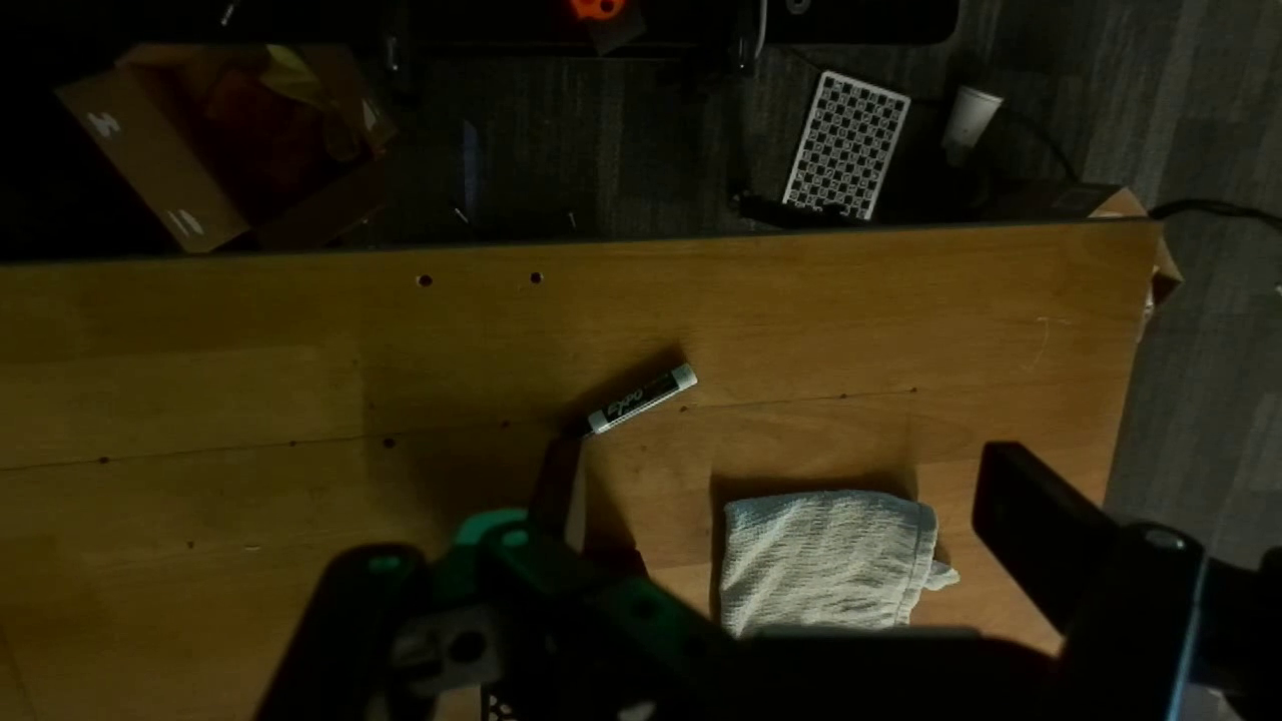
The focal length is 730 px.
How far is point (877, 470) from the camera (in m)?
0.675
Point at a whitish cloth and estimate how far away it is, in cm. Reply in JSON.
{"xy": [829, 564], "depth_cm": 67.7}
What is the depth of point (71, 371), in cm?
50.9
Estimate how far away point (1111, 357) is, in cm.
69.0
